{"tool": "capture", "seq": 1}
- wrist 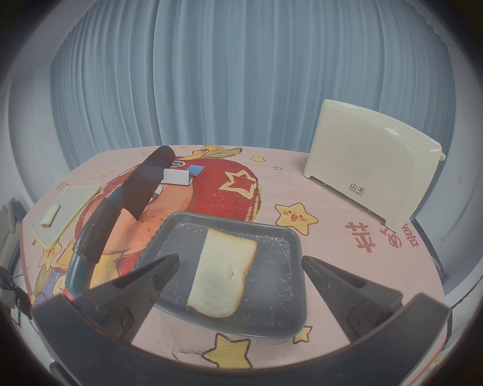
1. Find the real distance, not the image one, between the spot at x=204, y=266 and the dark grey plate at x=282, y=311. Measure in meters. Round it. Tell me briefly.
0.08 meters or so.
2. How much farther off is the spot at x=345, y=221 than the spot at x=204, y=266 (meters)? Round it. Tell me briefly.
Close to 0.06 meters.
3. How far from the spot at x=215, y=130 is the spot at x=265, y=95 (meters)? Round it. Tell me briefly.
Estimated: 0.40 meters.
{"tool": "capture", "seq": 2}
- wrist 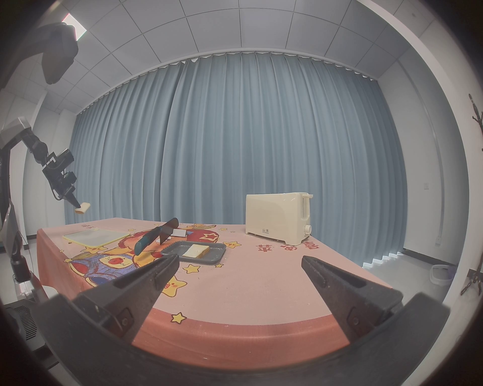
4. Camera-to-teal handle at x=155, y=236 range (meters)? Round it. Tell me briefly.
About 0.31 meters from the camera.
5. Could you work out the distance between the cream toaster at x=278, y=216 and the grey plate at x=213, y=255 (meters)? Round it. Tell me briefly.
~0.22 meters
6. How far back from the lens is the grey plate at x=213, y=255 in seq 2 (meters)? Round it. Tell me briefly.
Roughly 0.31 meters from the viewpoint.
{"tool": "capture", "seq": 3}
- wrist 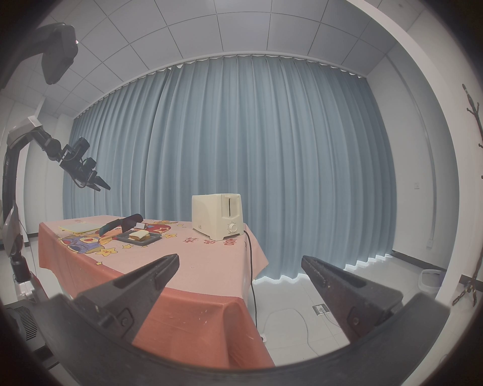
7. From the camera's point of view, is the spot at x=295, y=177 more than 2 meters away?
No
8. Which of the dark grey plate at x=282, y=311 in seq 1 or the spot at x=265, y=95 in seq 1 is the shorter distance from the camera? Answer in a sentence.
The closer one is the dark grey plate at x=282, y=311 in seq 1.
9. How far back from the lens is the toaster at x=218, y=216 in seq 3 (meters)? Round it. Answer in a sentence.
The camera is 0.43 meters from the toaster at x=218, y=216 in seq 3.
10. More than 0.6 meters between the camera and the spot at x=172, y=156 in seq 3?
Yes
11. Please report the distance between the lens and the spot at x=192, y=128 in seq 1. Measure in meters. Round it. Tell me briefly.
It's 0.89 meters away.
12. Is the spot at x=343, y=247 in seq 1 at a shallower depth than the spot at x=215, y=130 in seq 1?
Yes
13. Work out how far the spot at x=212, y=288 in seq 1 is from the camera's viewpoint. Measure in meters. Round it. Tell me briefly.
About 0.09 meters.
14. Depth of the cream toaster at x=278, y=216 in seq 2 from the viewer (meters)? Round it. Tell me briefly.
Somewhere near 0.40 meters.
